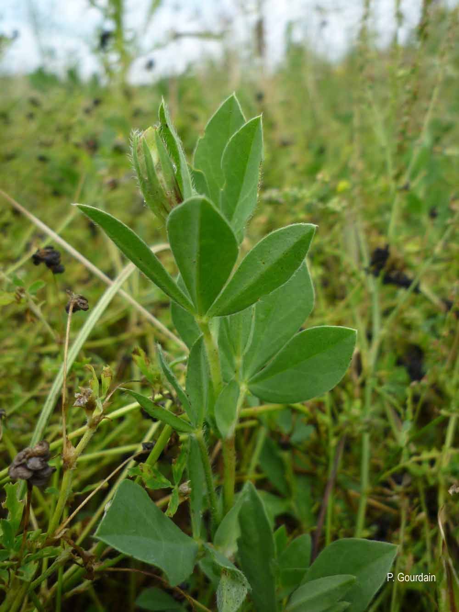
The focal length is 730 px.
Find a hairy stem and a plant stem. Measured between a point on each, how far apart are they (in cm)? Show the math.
Hairy stem: pixel (209, 480), depth ~ 12.6 cm
Plant stem: pixel (64, 381), depth ~ 13.6 cm
Offset in the image plane ~ 3.1 cm
Depth offset = 13.6 - 12.6 = 1.0 cm
Total distance = sqrt(offset in the image plane**2 + depth offset**2) = sqrt(3.1**2 + 1.0**2) = 3.3 cm
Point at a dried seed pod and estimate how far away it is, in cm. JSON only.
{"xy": [32, 464], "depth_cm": 12.1}
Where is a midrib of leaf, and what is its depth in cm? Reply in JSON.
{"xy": [293, 362], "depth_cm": 13.4}
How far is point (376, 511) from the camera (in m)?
0.179
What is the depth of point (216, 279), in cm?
11.7
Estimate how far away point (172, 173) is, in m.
0.118
